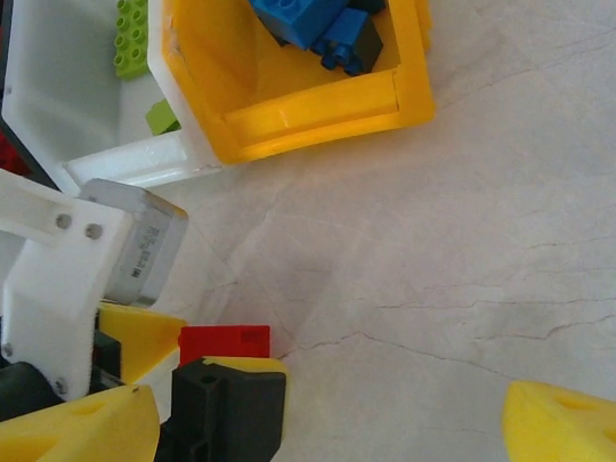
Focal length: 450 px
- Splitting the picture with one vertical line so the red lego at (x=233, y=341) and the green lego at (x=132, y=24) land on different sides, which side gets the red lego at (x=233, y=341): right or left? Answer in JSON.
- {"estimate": "right"}
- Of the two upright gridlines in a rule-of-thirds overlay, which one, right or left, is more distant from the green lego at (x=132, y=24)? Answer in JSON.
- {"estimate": "right"}
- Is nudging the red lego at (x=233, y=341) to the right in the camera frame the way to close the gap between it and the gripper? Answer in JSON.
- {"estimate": "yes"}
